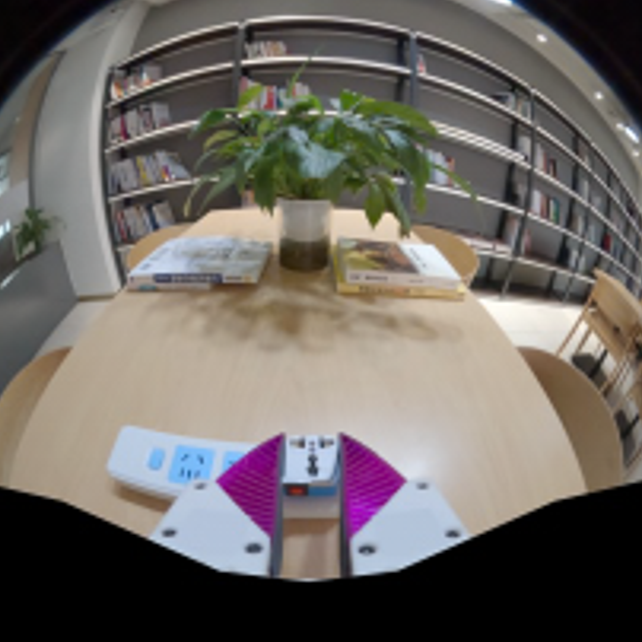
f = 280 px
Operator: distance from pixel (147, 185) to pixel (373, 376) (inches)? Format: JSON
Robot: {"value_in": 81.6}
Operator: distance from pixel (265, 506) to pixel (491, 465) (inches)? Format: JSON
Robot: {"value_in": 9.1}
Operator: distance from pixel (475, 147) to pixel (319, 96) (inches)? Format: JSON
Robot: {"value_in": 47.1}
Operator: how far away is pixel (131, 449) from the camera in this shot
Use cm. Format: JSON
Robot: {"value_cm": 16.7}
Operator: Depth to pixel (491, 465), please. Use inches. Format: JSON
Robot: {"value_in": 7.9}
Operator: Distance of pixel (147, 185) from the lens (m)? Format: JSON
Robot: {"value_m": 1.535}
